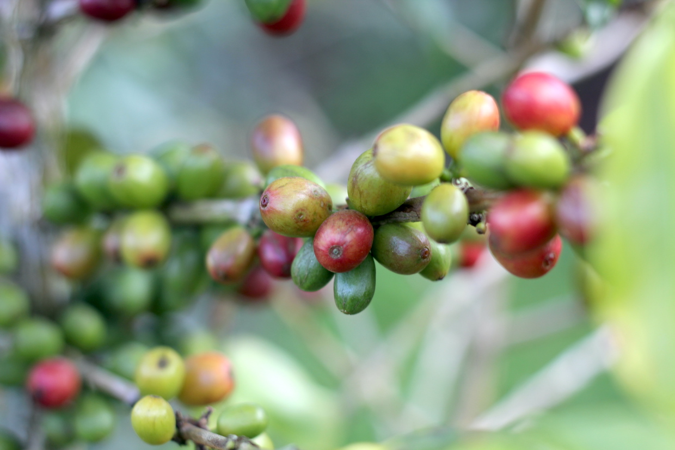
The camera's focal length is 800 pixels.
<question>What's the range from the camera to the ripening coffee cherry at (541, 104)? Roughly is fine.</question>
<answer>0.15 m</answer>
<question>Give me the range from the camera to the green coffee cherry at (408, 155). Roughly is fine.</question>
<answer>0.15 m</answer>
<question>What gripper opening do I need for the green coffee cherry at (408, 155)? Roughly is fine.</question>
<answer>0.01 m</answer>
